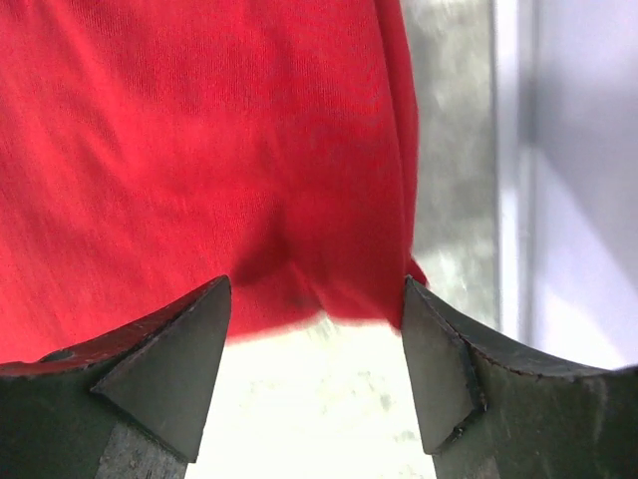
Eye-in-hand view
For my depth test, please say which of the grey marbled table seen at (454, 200) and the dark red t-shirt seen at (199, 150) is the farther object.
Answer:
The grey marbled table.
Find the distance between the spot at pixel (505, 339) and the camera.
Answer:
3.5 in.
How far is it from the grey marbled table seen at (454, 200) over to the dark red t-shirt seen at (199, 150)?
Answer:
4.3 in.
the depth at the spot at pixel (219, 327)?
Answer:
5.3 in.
How far back from the lens is the spot at pixel (502, 457)?
Answer:
2.6 in.
The spot at pixel (424, 227) or the spot at pixel (260, 398), farther from camera?
Answer:
The spot at pixel (260, 398).
